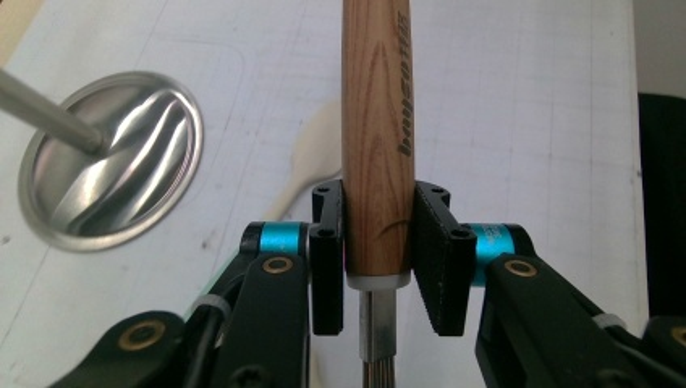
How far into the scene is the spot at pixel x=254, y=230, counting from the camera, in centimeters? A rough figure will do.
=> 8 cm.
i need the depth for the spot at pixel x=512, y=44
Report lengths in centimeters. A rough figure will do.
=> 25 cm.
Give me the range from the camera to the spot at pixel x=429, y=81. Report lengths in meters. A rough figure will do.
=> 0.25 m.
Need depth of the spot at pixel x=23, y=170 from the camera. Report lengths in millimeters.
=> 266 mm.
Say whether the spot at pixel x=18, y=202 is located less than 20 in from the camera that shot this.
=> Yes.
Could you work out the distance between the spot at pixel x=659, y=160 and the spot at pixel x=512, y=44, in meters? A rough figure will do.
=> 0.17 m.
